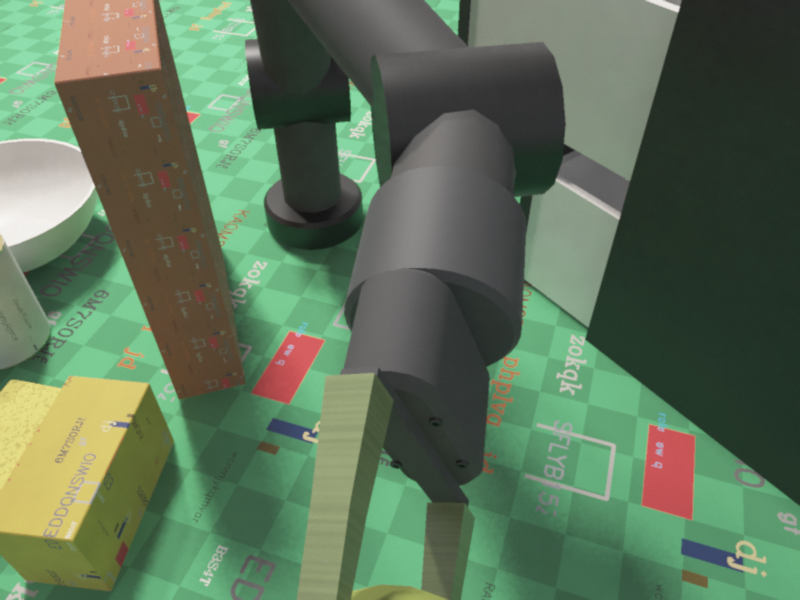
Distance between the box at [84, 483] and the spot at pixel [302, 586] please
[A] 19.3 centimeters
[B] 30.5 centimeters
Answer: [B] 30.5 centimeters
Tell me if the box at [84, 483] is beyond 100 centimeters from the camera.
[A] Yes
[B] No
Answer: [B] No
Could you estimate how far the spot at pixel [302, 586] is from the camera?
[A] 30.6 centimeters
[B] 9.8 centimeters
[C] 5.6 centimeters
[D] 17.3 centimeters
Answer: [D] 17.3 centimeters
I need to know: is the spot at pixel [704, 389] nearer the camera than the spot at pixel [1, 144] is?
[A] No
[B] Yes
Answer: [B] Yes
